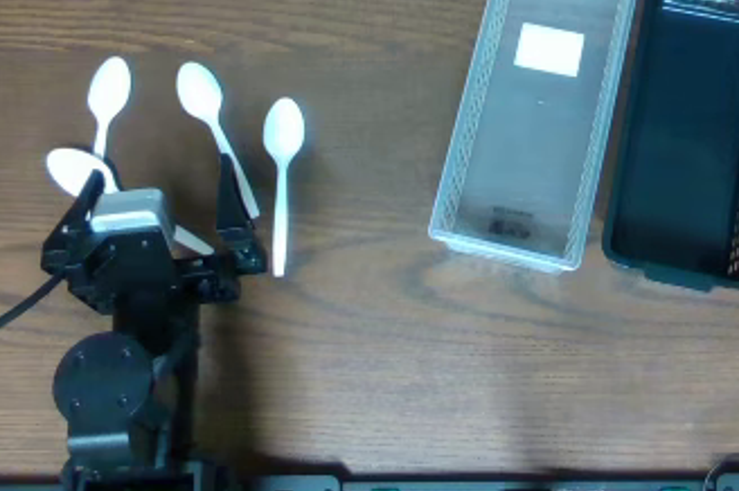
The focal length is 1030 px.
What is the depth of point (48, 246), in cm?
69.4
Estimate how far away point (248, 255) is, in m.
0.719
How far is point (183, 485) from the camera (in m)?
0.689
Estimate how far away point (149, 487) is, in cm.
68.9
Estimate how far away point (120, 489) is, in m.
0.689
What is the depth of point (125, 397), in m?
0.583
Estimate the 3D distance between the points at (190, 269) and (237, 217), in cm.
4.7
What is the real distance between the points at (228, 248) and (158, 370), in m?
0.122
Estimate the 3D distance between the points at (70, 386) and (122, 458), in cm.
5.1
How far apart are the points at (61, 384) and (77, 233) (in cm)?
14.6
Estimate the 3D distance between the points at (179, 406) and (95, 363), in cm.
8.7
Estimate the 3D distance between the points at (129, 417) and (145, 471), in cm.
6.5
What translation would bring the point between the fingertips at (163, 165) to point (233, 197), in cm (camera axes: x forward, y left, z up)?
-3.7, -6.0, -2.0
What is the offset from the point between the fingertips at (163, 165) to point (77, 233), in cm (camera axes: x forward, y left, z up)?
-5.0, 4.4, -4.4
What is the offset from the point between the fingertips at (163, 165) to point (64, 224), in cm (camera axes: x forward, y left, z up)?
-4.9, 5.4, -3.8
